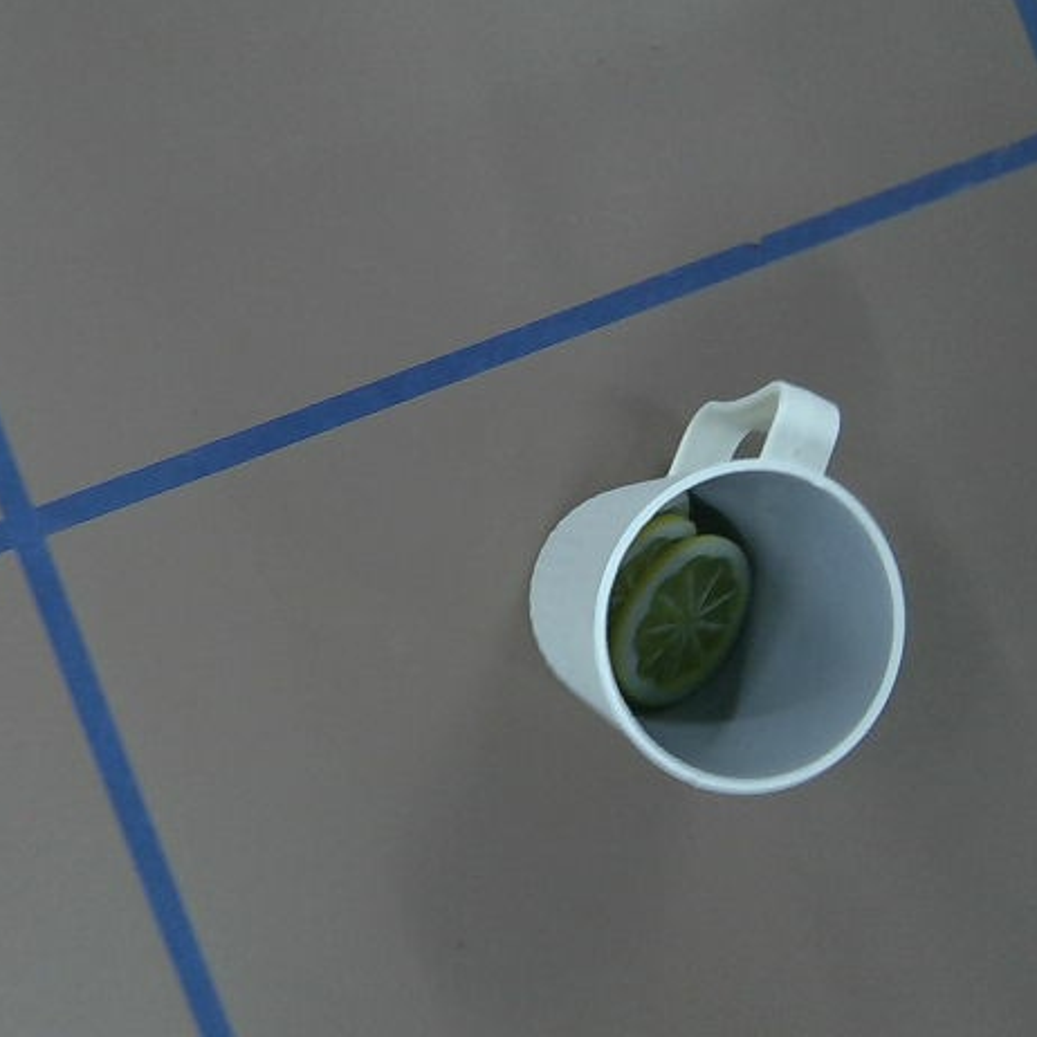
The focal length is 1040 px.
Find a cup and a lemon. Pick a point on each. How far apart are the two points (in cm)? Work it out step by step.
Cup: at (802, 687), depth ≈ 30.9 cm
Lemon: at (678, 622), depth ≈ 33.8 cm
Difference across the image ≈ 3.4 cm
Depth difference = 33.8 − 30.9 = 2.9 cm
Distance = √(difference across the image² + depth difference²) = √(3.4² + 2.9²) = 4.5 cm
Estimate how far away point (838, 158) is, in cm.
37.5
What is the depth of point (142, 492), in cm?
34.4
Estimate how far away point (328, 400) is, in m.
0.352
